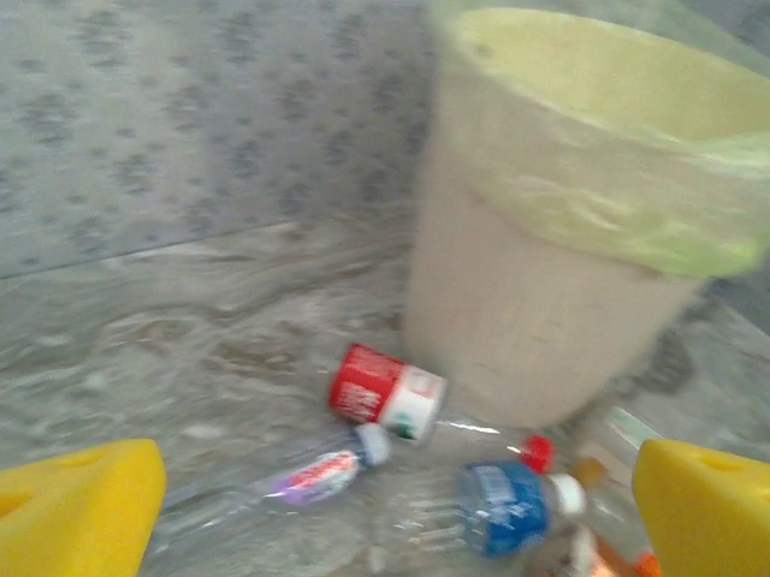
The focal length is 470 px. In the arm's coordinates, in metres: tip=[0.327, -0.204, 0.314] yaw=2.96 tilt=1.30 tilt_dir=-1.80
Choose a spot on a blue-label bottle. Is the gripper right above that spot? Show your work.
Blue-label bottle: pixel (498, 506)
Spot straight below the gripper: below the image
Offset right in the image ≈ 0.109 m
Offset up in the image ≈ 0.100 m
Image right, in the arm's axes = (cos(yaw), sin(yaw)) = (cos(2.96), sin(2.96)) = (-0.984, 0.181)
Image up, in the arm's axes = (-sin(yaw), cos(yaw)) = (-0.181, -0.984)
Move = offset right × image right + offset up × image up = 0.109 × (-0.984, 0.181) + 0.100 × (-0.181, -0.984) = (-0.125, -0.079) m
Target = tip + move = (0.327, -0.204) + (-0.125, -0.079) = (0.202, -0.283) m
Length of the move = √((-0.125)² + (-0.079)²) = 0.148 m
Lined up (within 0.02 m)? 0.148 ≥ 0.02, so no
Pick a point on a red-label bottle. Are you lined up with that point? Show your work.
Red-label bottle: pixel (389, 391)
Spot straight below the gripper: below the image
Offset right in the image ≈ 0.029 m
Offset up in the image ≈ 0.188 m
Image right, in the arm's axes = (cos(yaw), sin(yaw)) = (cos(2.96), sin(2.96)) = (-0.984, 0.181)
Image up, in the arm's axes = (-sin(yaw), cos(yaw)) = (-0.181, -0.984)
Move = offset right × image right + offset up × image up = 0.029 × (-0.984, 0.181) + 0.188 × (-0.181, -0.984) = (-0.063, -0.180) m
Target = tip + move = (0.327, -0.204) + (-0.063, -0.180) = (0.264, -0.384) m
Length of the move = √((-0.063)² + (-0.180)²) = 0.191 m
Lined up (within 0.02 m)? 0.191 ≥ 0.02, so no
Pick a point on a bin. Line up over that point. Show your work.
Bin: pixel (516, 301)
Spot straight below the gripper: below the image
Offset right in the image ≈ 0.104 m
Offset up in the image ≈ 0.197 m
Image right, in the arm's axes = (cos(yaw), sin(yaw)) = (cos(2.96), sin(2.96)) = (-0.984, 0.181)
Image up, in the arm's axes = (-sin(yaw), cos(yaw)) = (-0.181, -0.984)
Move = offset right × image right + offset up × image up = 0.104 × (-0.984, 0.181) + 0.197 × (-0.181, -0.984) = (-0.138, -0.175) m
Target = tip + move = (0.327, -0.204) + (-0.138, -0.175) = (0.189, -0.379) m
Length of the move = √((-0.138)² + (-0.175)²) = 0.223 m
Lined up already (within 0.02 m)? 0.223 ≥ 0.02, so no
